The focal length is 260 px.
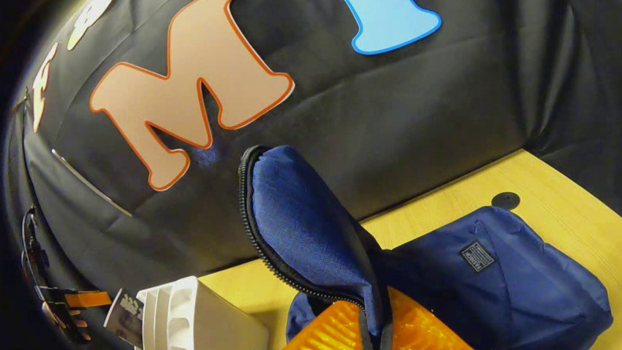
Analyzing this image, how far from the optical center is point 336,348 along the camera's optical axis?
0.07m

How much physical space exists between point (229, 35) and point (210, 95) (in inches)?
4.43

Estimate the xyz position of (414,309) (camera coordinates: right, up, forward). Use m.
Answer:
(0.044, -0.073, 0.096)

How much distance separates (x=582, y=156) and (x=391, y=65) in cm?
47.0

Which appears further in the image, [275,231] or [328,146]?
[328,146]

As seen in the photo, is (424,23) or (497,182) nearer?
(424,23)

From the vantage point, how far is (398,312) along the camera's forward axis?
9.6 cm

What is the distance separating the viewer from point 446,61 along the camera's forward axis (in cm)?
32.2

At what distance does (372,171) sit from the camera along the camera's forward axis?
447 mm

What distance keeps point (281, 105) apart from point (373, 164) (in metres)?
0.20

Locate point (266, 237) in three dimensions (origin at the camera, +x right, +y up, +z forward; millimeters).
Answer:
(-22, -33, 114)

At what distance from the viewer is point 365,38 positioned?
0.32m

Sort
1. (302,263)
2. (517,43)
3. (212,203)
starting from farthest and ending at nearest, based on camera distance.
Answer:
(212,203) → (517,43) → (302,263)

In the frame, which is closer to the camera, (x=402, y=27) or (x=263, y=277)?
(x=402, y=27)

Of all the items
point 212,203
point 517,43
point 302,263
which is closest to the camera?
point 302,263

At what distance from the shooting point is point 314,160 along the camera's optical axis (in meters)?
0.44

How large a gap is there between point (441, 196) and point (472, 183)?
6.8 cm

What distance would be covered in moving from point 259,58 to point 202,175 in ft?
0.87

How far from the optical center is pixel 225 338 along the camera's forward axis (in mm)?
299

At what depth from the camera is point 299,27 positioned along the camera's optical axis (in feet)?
1.05

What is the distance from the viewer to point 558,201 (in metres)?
0.23

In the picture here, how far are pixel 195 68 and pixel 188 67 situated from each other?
0.01m

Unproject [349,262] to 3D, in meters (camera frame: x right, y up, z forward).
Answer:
(0.016, -0.044, 0.105)
